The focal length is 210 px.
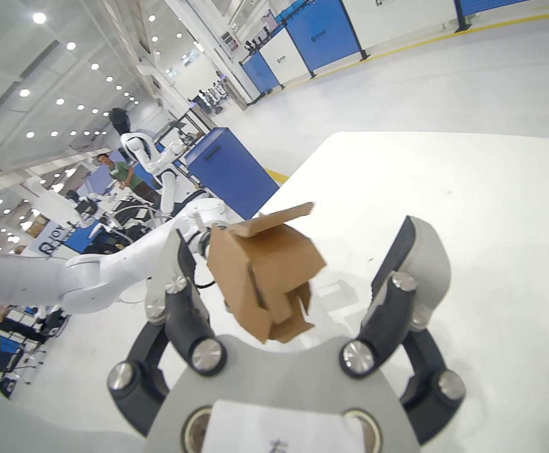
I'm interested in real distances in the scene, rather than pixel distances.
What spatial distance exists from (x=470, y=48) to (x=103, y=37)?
661.5cm

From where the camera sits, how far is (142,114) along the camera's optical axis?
583.3 centimetres

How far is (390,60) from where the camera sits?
2.748 metres

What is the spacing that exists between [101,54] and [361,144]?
669.5cm

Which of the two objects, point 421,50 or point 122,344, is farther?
point 421,50

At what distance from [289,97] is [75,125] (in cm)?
566.3

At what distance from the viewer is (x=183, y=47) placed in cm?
517.4

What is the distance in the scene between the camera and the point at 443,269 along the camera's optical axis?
0.075 metres

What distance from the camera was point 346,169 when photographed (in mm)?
642

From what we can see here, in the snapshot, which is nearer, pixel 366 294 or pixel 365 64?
pixel 366 294

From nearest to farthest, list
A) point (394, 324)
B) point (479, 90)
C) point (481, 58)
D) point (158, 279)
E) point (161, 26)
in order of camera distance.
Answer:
1. point (394, 324)
2. point (158, 279)
3. point (479, 90)
4. point (481, 58)
5. point (161, 26)

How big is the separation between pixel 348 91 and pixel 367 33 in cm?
110.9

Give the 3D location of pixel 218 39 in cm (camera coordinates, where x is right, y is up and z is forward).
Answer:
(-144.8, 415.7, 470.7)

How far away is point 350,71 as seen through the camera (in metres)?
3.346

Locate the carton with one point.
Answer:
[266, 275]

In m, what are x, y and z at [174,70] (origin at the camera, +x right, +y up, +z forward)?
(-2.831, 3.887, 5.340)

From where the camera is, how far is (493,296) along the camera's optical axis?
0.894 ft

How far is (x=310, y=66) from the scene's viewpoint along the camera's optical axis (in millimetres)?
4204
